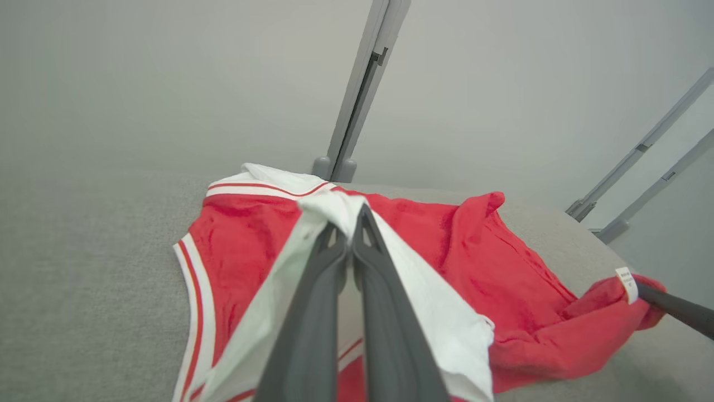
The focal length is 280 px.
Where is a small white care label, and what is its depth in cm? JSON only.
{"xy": [633, 295], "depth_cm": 23.9}
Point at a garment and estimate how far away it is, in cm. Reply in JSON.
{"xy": [561, 333], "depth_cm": 22.8}
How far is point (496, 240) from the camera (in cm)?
37.4
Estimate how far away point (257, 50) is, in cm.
48.3
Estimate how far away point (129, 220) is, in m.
0.239
